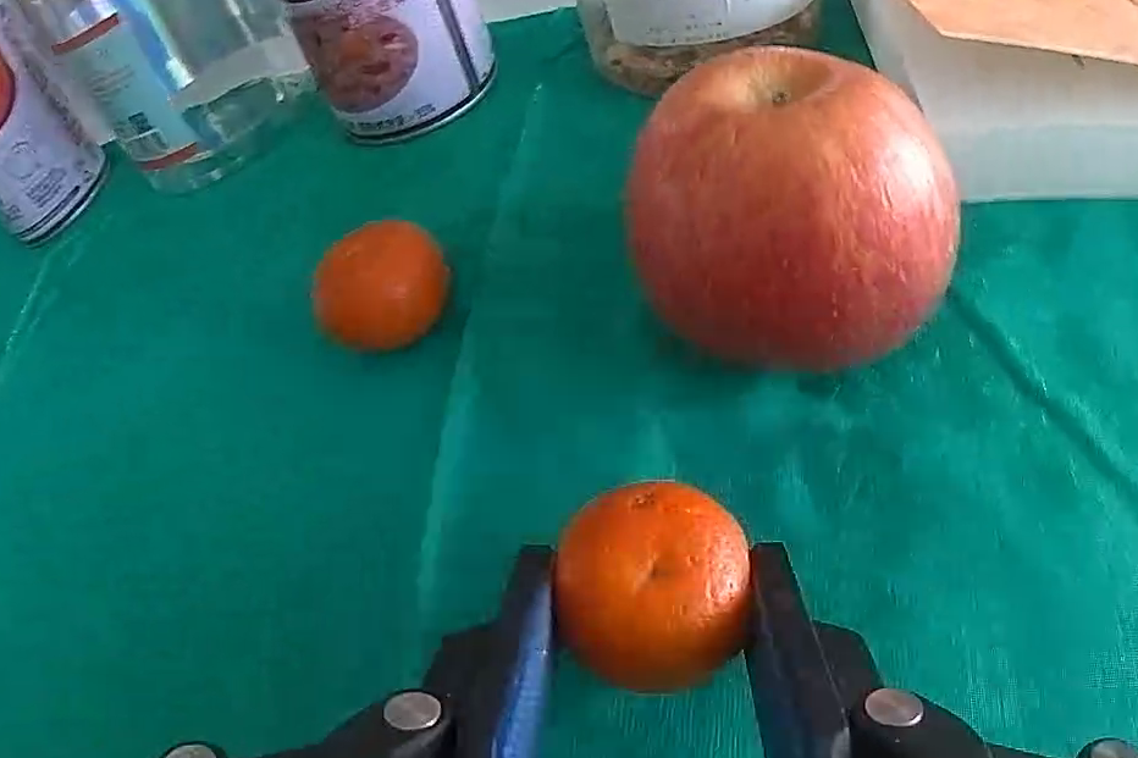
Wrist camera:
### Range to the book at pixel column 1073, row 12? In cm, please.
16.2 centimetres

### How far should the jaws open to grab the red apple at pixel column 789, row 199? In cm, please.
6.4 centimetres

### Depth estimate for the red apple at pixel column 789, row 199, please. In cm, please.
12.1 centimetres

